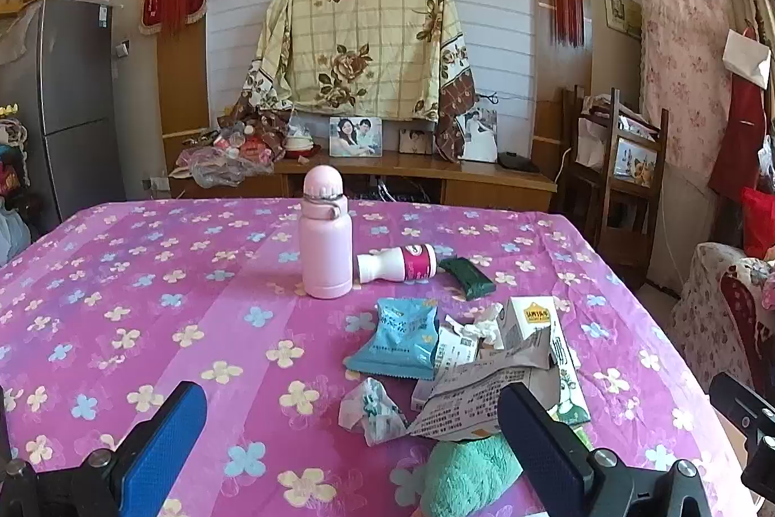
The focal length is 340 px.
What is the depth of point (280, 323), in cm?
41.1
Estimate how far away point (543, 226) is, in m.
0.713
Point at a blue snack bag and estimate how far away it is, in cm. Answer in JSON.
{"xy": [401, 347], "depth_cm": 32.2}
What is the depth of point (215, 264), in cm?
54.8
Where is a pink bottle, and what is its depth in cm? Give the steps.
Position in the image: (327, 229)
Opposite edges: (324, 165), (327, 298)
Size in pixels = √((327 − 324)² + (298 − 165)²) = 133 px
True size ≈ 17.1 cm
Depth = focal length × true size ÷ size in pixels = 340 × 17.1 ÷ 133 = 43.7 cm
